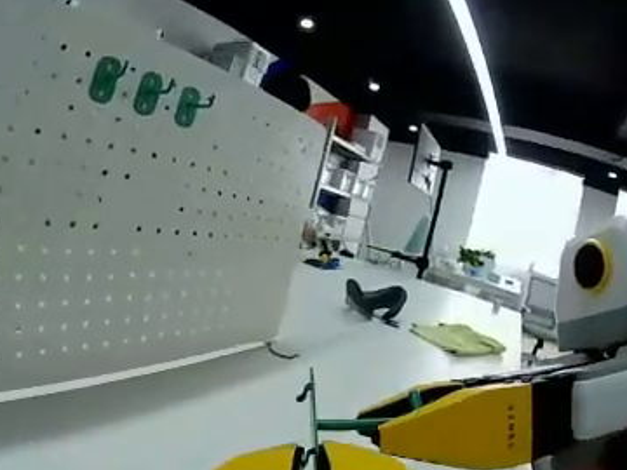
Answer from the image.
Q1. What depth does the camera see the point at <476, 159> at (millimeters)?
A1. 5433 millimeters

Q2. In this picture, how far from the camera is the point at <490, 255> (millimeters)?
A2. 3732 millimeters

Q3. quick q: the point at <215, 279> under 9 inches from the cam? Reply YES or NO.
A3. NO

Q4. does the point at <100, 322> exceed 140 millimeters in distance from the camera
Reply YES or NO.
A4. YES

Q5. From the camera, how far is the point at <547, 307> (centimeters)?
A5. 315.7 centimeters

